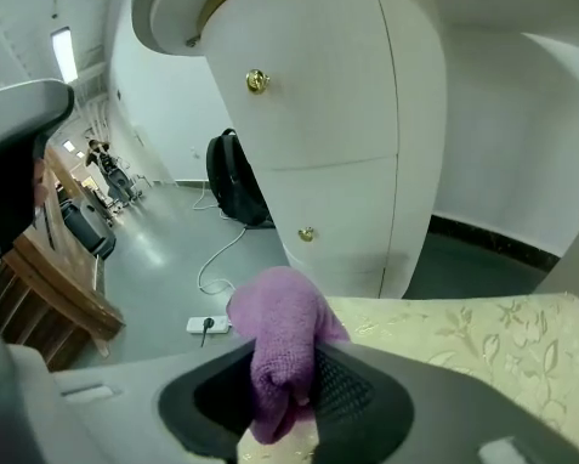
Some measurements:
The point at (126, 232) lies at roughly 170.7 cm from the camera.
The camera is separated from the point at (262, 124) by 20.7 cm.
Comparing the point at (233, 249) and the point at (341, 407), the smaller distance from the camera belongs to the point at (341, 407).
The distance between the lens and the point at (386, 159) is 20.0 cm.
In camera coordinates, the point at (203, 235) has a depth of 113.2 cm.
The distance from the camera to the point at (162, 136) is 176.2 cm.
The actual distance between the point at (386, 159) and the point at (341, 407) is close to 23.7 cm.
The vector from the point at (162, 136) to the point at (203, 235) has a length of 159.3 cm.
